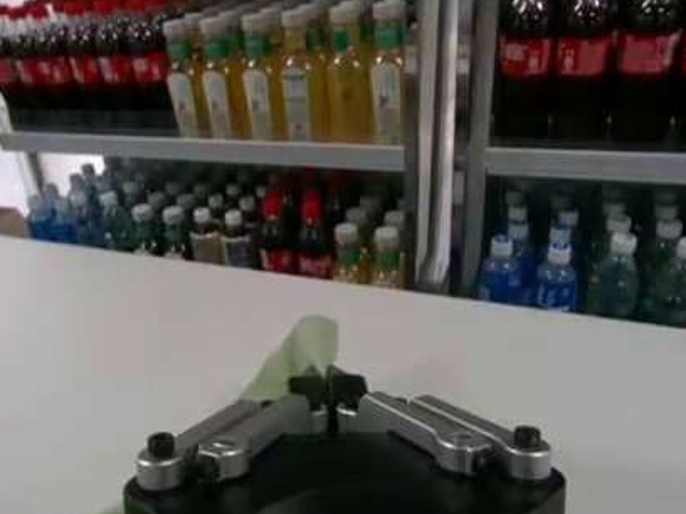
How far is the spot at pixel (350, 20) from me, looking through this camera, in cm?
around 81.0 cm
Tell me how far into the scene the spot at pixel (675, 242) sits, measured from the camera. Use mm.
around 798 mm
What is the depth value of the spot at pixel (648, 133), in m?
around 0.739 m
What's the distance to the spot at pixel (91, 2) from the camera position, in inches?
around 38.4 in
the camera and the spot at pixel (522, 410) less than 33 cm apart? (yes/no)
yes
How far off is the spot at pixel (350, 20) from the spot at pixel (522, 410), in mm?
around 697 mm
